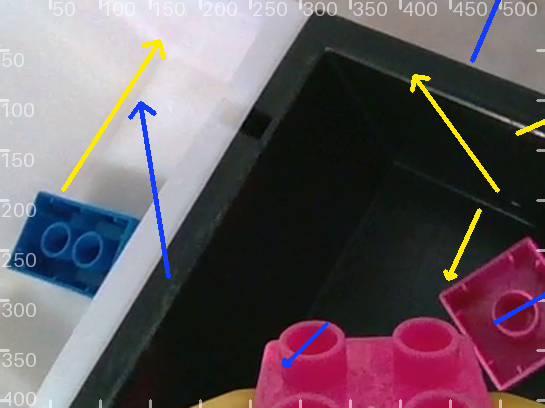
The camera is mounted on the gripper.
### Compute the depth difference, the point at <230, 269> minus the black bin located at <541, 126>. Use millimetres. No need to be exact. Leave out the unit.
37

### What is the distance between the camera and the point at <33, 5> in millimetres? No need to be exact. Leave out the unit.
223

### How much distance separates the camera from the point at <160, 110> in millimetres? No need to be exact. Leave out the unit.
270

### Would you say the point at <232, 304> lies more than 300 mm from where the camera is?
No

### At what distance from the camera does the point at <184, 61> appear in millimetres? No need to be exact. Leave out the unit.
260

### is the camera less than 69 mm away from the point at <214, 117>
No

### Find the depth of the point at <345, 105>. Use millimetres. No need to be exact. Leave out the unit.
168

